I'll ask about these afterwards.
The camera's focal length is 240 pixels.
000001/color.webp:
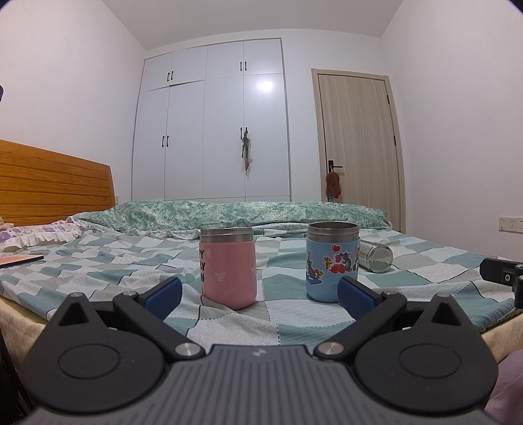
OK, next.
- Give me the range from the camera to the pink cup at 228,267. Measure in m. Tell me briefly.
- Around 0.32 m.
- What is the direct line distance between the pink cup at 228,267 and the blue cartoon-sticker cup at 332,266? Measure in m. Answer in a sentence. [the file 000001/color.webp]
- It's about 0.14 m.
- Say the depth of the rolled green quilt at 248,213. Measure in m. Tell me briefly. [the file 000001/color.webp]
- Roughly 1.22 m.
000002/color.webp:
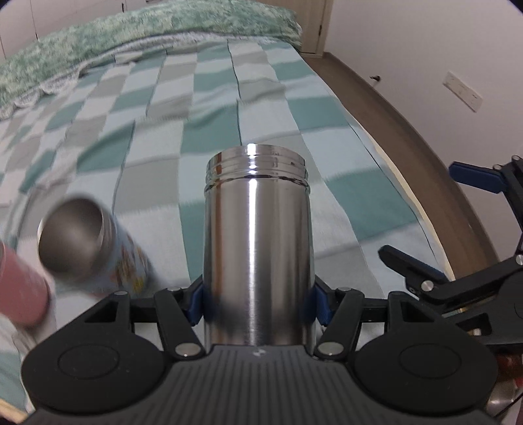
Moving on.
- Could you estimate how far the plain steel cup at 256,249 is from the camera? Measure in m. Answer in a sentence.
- That's 0.11 m.
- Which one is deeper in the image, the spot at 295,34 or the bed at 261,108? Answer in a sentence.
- That's the spot at 295,34.
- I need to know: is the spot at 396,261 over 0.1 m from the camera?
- Yes.
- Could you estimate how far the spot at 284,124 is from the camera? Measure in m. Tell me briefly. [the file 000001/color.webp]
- Maybe 2.38 m.
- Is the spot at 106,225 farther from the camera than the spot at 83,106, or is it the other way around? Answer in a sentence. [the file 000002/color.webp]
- The spot at 83,106 sits farther back.
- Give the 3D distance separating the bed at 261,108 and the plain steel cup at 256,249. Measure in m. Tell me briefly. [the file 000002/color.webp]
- Looks like 0.38 m.
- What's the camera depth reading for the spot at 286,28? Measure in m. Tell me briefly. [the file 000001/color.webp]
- Estimated at 2.37 m.
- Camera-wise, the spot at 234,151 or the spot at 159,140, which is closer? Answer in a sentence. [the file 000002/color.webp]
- I'd say the spot at 234,151.
